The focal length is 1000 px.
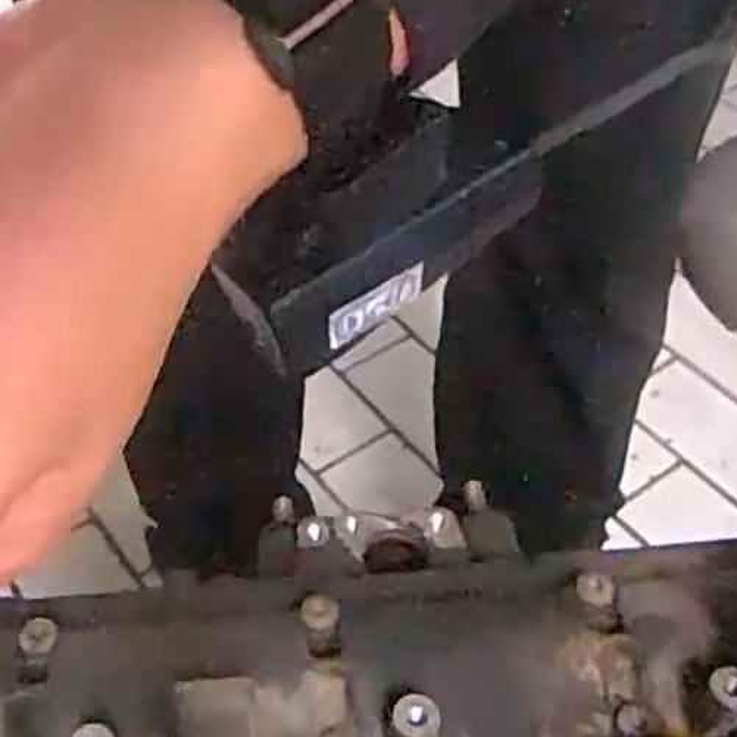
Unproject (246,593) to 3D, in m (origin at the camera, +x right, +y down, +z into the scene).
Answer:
(-0.041, 0.075, 0.329)

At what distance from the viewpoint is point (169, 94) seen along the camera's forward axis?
17.4cm

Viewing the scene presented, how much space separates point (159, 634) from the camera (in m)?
0.308

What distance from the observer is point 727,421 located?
42.13 inches

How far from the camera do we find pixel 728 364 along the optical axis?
3.826 ft

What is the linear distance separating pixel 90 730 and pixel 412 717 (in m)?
0.088

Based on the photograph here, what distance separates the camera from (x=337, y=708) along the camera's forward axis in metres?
0.297

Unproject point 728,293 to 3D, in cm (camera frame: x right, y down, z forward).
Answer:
(12.0, -2.5, 35.2)

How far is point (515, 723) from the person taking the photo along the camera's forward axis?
290 mm

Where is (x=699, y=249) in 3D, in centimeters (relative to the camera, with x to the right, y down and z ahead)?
(11.4, -4.1, 36.3)

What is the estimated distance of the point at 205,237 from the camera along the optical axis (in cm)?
18.7

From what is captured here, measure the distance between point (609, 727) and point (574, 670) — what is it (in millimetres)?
19

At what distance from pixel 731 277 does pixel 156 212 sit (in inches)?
9.28

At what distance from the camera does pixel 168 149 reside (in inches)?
6.98

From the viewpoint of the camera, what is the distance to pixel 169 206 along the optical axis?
7.10 inches

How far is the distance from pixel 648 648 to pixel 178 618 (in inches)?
5.78
